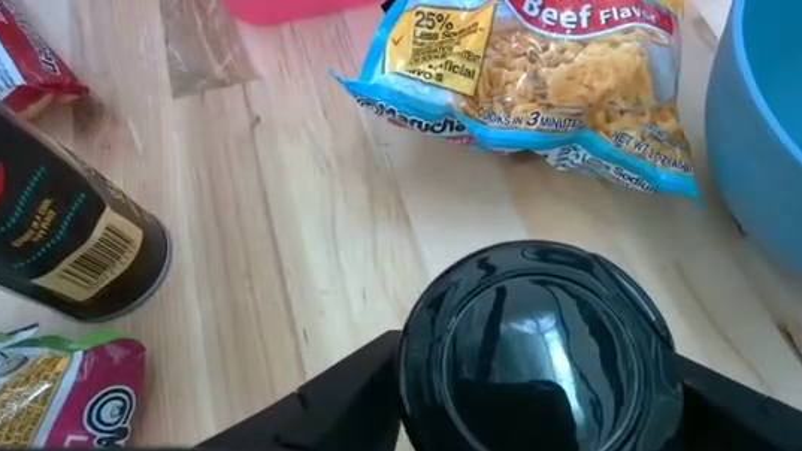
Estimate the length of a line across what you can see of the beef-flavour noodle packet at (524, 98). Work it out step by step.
Actual size ≈ 11.5 cm
Opposite edges: (356, 98), (677, 98)
Apparent size = 677 - 356 = 321 px
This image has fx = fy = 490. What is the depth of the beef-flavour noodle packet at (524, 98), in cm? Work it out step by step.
Depth = focal length × actual size / apparent size = 490 × 11.5 / 321 = 17.6 cm
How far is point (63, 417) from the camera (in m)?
0.144
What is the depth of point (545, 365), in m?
0.076
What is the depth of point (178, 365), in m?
0.178
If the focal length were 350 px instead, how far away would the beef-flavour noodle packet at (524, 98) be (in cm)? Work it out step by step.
Depth = focal length × actual size / apparent size = 350 × 11.5 / 321 = 12.5 cm
